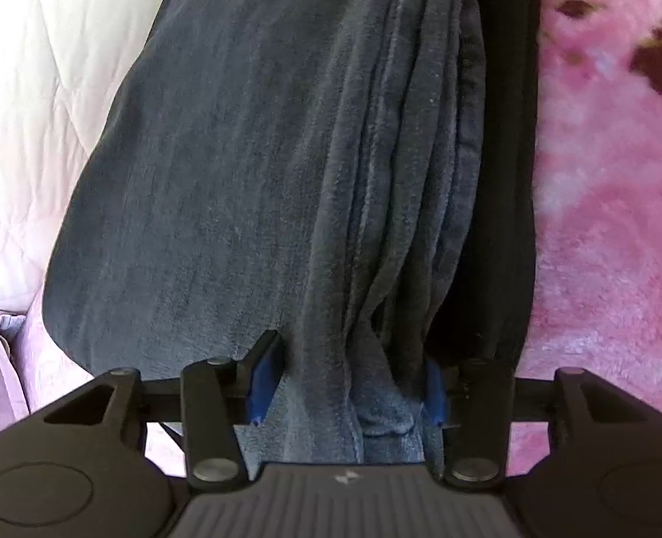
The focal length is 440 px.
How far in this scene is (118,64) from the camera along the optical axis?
31.4 centimetres

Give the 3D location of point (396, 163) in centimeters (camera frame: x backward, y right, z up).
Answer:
(-10.4, 1.6, 2.6)

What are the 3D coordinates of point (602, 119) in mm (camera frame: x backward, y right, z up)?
(-129, 96, 52)

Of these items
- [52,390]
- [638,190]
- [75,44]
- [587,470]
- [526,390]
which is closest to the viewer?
[587,470]

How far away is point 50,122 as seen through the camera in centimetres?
33.1

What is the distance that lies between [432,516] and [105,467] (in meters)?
0.047

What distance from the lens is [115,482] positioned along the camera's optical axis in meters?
0.052

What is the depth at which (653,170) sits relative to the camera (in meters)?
0.115

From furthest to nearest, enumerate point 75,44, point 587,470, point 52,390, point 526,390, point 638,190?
point 52,390
point 75,44
point 638,190
point 526,390
point 587,470

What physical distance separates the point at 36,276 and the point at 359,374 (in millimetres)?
512

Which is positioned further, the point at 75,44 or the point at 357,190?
the point at 75,44

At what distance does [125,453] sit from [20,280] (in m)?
0.535

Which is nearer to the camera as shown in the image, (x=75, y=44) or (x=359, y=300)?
(x=359, y=300)

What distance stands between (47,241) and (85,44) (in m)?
0.240

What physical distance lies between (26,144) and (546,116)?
1.401ft

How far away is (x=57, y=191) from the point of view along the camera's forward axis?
38.9cm

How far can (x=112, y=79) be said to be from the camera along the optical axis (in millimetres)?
323

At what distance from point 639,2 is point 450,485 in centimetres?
18.4

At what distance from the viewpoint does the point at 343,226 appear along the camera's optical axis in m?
0.104

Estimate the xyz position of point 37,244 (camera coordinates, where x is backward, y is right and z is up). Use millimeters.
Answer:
(-426, -338, 24)

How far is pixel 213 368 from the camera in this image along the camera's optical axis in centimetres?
9.4

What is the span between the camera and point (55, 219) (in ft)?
1.351

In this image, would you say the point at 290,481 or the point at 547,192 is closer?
the point at 290,481
